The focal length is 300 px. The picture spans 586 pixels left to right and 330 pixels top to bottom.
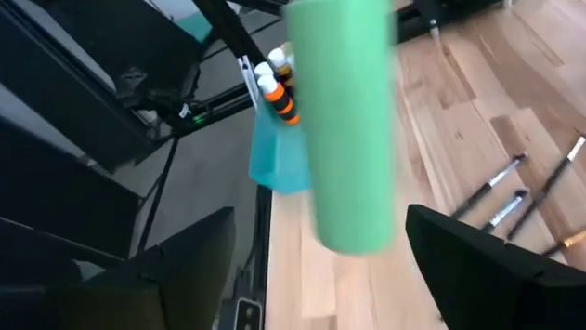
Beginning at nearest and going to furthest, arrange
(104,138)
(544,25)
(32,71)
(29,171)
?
(544,25) → (29,171) → (32,71) → (104,138)

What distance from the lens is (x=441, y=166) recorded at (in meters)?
0.365

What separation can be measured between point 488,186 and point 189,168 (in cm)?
208.0

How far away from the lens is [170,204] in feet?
6.713

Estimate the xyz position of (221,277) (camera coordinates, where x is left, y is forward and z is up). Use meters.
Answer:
(0.022, 0.091, -0.034)

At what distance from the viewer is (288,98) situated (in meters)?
0.517

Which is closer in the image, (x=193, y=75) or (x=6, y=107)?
(x=6, y=107)

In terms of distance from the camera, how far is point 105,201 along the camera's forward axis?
6.699 feet

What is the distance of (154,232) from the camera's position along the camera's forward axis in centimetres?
196.3

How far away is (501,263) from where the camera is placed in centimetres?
6.3

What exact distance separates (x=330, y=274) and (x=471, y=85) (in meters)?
0.319

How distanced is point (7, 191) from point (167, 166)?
930 millimetres

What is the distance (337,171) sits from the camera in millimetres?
144

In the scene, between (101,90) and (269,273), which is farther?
(101,90)

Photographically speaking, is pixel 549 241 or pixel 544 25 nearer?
pixel 549 241

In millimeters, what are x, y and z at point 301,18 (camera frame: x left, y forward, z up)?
(-4, 127, 63)

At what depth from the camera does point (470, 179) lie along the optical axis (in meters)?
0.339

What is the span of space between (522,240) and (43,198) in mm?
2176

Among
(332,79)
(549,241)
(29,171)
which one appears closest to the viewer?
(332,79)

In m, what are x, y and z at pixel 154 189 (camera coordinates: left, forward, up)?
(1.033, 2.259, -0.180)

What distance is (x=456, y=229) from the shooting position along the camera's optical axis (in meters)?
0.083

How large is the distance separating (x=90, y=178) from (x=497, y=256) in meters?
2.428

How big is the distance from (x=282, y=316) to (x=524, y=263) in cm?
34.5
